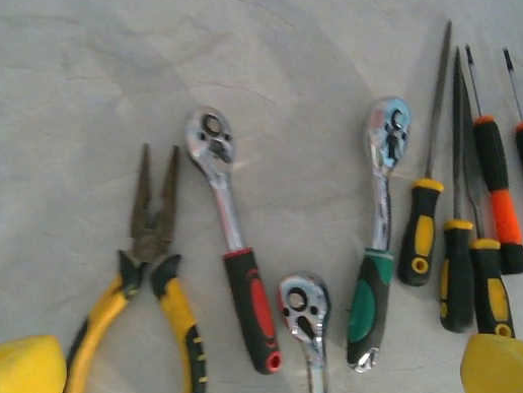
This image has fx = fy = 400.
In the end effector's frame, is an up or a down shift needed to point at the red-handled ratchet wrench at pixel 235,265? down
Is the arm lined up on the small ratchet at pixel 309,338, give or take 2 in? no
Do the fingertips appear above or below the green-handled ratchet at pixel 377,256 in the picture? below
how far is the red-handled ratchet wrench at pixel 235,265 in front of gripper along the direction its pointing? about 4.3 in
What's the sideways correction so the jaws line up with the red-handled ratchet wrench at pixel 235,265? left by 0.5 in
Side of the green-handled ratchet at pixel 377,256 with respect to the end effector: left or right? right
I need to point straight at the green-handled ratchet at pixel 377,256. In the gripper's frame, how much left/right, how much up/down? right by 2.5 in, down by 1.8 in
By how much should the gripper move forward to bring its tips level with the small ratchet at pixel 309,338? about 3.5 in
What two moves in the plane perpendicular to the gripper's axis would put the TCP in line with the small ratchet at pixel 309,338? right by 1.0 in, down by 3.2 in
